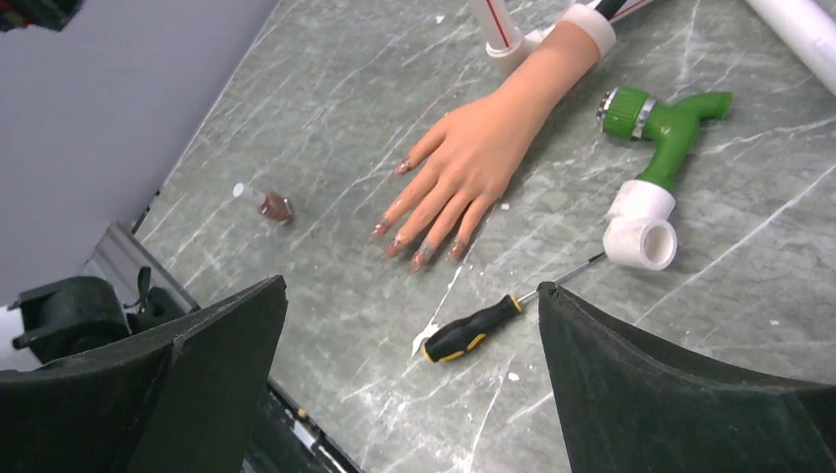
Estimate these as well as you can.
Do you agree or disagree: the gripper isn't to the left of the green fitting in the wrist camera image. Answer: Disagree
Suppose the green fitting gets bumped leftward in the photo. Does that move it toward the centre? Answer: Yes
